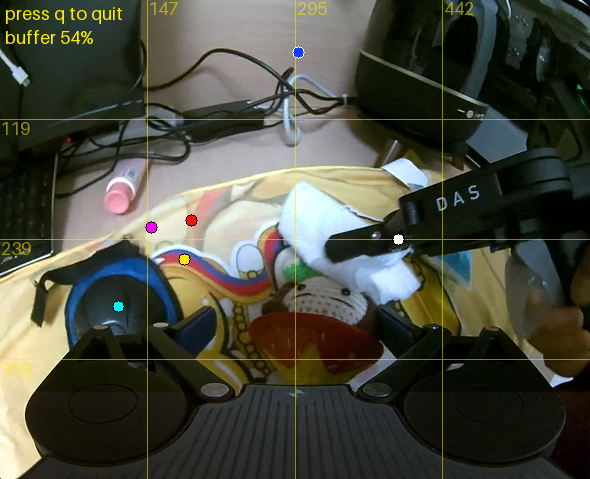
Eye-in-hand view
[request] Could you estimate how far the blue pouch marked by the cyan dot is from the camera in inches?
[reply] Roughly 5.9 in.
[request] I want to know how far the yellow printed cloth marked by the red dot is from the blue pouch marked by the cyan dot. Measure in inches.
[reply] Roughly 4.6 in.
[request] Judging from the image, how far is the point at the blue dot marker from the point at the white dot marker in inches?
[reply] Roughly 15.4 in.
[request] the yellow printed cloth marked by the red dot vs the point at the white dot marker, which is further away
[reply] The yellow printed cloth marked by the red dot.
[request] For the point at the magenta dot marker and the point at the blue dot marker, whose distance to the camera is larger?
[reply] The point at the blue dot marker.
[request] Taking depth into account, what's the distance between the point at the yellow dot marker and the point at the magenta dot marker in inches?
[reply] Roughly 2.0 in.
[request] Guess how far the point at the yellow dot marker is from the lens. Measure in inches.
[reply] Roughly 8.6 in.
